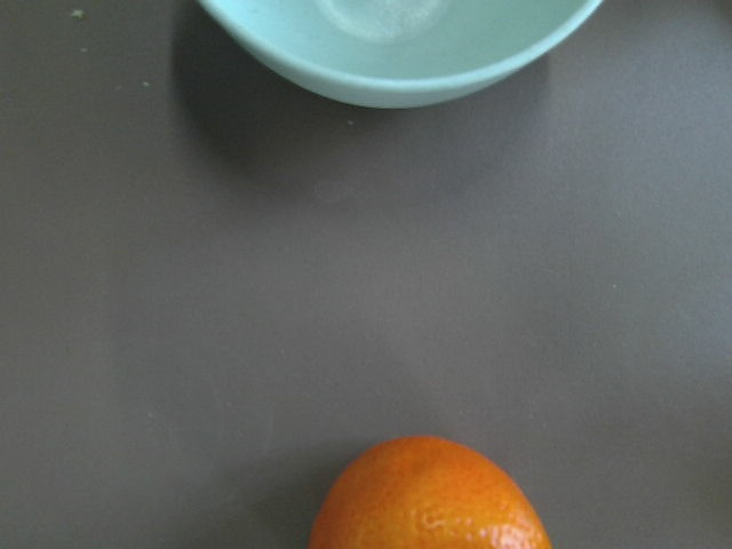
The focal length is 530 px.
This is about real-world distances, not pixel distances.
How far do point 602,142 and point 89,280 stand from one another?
0.624 feet

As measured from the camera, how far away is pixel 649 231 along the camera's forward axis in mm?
194

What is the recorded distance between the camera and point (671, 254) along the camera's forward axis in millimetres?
194

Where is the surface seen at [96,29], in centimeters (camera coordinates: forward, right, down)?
(18.9, -9.7, -8.8)

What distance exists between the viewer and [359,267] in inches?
7.40

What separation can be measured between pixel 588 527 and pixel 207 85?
0.680 ft

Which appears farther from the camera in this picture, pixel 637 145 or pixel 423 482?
pixel 637 145

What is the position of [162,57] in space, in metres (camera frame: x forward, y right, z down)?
(0.190, -0.073, -0.077)

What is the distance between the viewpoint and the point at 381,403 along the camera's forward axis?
185mm

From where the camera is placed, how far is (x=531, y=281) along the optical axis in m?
0.19

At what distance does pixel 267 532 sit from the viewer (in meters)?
0.18

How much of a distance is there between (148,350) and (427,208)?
0.11m

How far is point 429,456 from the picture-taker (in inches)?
5.91

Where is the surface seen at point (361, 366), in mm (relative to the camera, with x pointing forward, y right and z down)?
(185, -2, 33)

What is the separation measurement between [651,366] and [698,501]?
0.166ft

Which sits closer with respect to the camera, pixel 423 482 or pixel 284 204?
pixel 423 482

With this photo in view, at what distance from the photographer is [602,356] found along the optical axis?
190 mm

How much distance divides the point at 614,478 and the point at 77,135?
0.23 m

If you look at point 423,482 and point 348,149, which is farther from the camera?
point 348,149

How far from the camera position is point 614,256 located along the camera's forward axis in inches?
7.59
